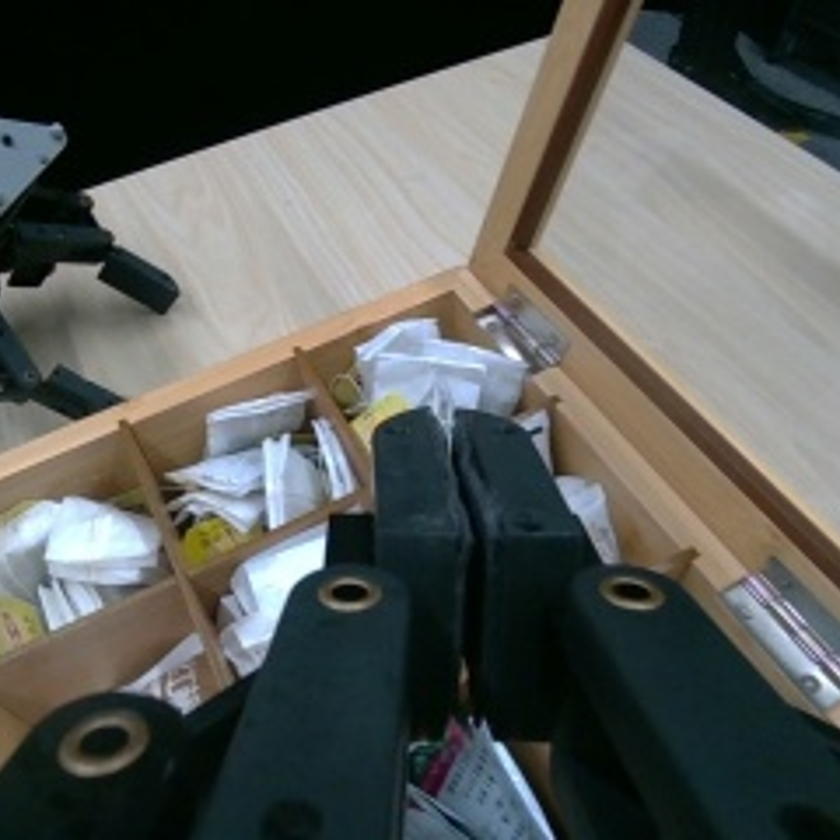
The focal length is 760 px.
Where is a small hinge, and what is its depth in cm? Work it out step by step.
Location: (824, 659)
Endpoints: (773, 659), (828, 609)
Apparent size = √((828 - 773)² + (659 - 609)²) = 74 px
True size ≈ 2.0 cm
Distance from the camera = focal length × true size / apparent size = 760 × 2.0 / 74 = 20.5 cm
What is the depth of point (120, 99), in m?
0.618
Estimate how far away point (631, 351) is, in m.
0.257
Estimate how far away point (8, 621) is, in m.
0.248
